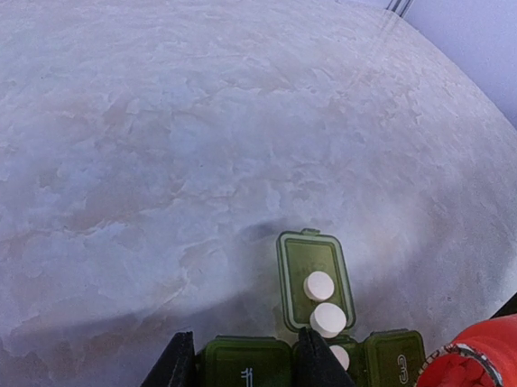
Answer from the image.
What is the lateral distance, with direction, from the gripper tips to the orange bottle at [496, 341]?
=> 74 mm right
